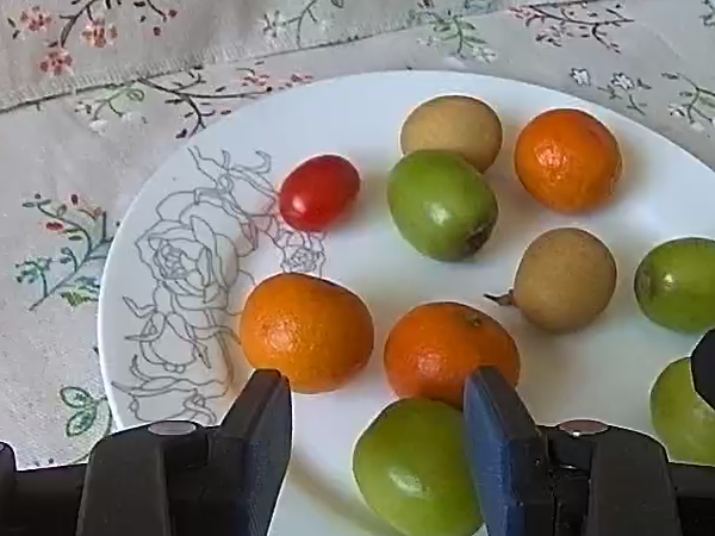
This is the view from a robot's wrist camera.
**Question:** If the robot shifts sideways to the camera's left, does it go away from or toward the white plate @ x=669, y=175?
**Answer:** Away from.

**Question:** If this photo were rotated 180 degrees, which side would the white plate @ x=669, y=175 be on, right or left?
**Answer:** Left.

